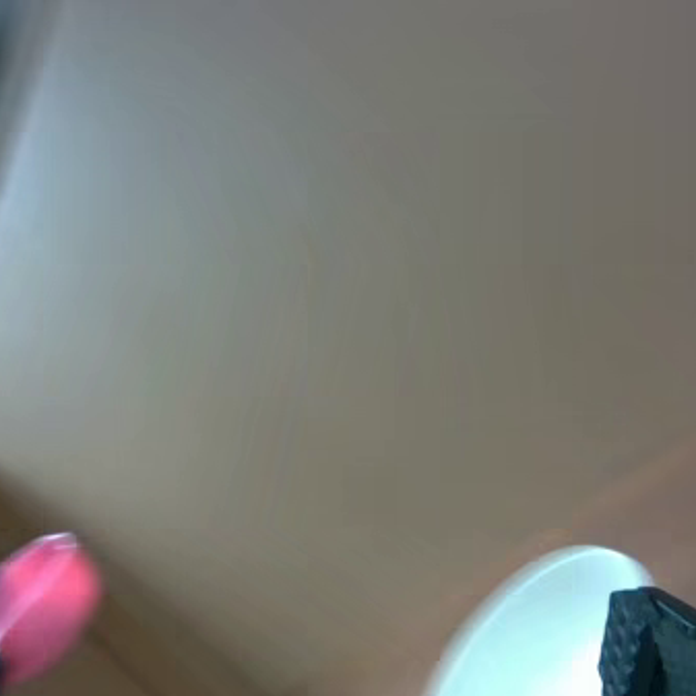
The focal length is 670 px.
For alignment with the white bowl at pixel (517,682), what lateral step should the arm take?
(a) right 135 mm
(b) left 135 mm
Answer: (a)
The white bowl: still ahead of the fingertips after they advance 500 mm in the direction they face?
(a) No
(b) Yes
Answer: (a)
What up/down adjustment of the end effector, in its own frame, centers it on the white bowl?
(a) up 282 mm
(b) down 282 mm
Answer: (b)
